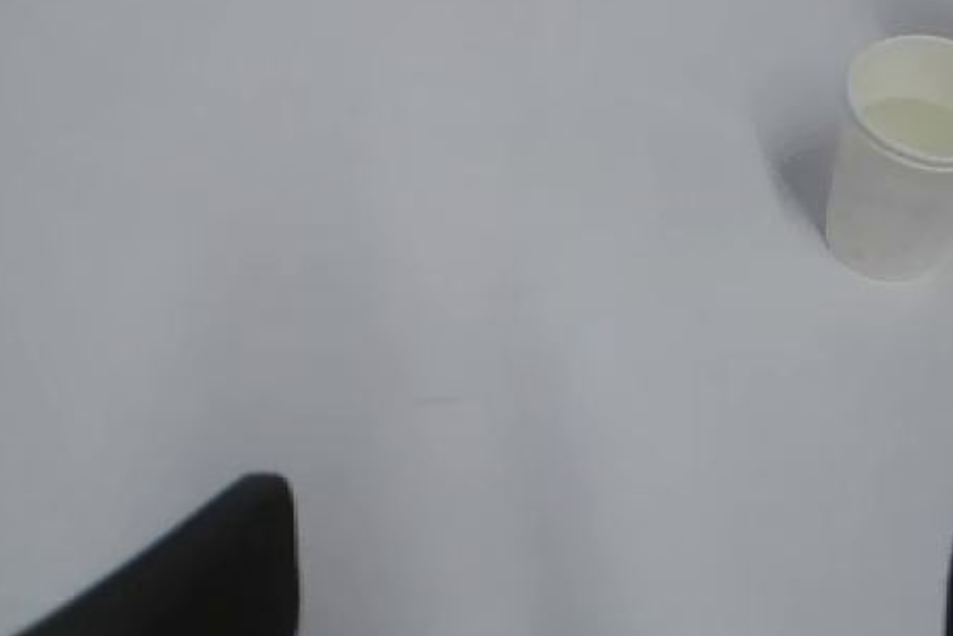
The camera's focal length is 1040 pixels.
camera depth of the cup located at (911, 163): 405 millimeters.
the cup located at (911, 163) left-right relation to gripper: Right.
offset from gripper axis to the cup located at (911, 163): 111 millimeters right, 39 millimeters down.
